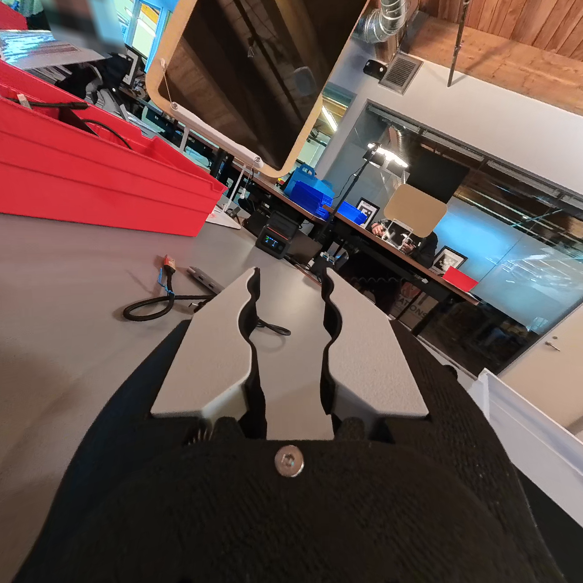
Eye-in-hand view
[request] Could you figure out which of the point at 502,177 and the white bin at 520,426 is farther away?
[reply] As for the point at 502,177 and the white bin at 520,426, the farther away is the point at 502,177.
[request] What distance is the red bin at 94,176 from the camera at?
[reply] The z-distance from the camera to the red bin at 94,176 is 26.1 cm.
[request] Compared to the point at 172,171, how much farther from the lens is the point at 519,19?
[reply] With the point at 172,171 set to zero depth, the point at 519,19 sits at 224.5 cm.
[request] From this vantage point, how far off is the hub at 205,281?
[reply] The depth of the hub at 205,281 is 31.1 cm.
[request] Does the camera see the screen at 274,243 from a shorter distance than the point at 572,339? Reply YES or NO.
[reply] YES
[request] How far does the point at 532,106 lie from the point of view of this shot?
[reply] The point at 532,106 appears at a camera distance of 283.3 cm.
